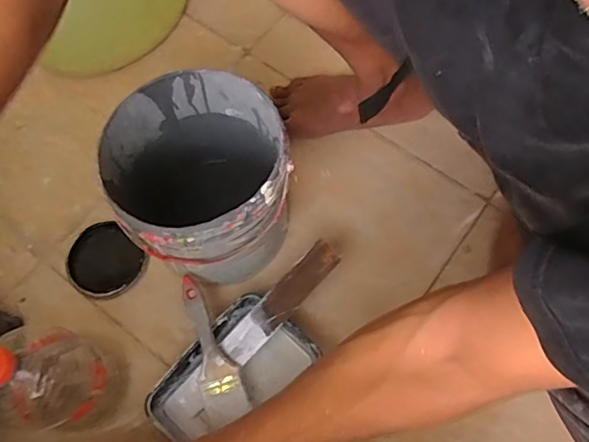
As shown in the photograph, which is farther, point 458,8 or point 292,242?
point 292,242

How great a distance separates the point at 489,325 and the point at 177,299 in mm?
408

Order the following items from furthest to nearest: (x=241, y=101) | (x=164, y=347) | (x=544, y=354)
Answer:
(x=164, y=347) → (x=241, y=101) → (x=544, y=354)

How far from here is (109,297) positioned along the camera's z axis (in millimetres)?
621

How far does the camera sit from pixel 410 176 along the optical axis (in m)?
0.68

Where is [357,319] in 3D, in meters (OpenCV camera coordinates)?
(0.073, 0.115, 0.609)

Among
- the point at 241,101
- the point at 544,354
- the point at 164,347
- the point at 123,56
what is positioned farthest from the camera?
the point at 123,56

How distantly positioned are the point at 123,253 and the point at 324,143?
11.48 inches

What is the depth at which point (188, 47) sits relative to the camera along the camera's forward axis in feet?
2.49

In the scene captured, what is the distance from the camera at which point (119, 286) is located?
2.045 ft

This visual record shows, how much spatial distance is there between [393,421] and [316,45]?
0.56 m

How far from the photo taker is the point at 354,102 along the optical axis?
661 millimetres

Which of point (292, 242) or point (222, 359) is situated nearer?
point (222, 359)

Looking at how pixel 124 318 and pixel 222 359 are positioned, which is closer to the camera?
pixel 222 359

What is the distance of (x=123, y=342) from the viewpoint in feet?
2.01

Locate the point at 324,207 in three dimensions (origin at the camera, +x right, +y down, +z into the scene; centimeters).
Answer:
(3.8, -1.8, 66.5)

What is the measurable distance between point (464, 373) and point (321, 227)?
1.148 feet

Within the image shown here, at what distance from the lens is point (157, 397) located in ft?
1.83

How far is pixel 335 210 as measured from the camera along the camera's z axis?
0.67 meters

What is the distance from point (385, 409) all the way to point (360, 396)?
0.02 metres

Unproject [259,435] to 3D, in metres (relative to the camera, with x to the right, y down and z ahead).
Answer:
(-0.027, 0.167, 0.406)

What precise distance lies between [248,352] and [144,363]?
135mm

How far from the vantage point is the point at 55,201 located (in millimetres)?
672
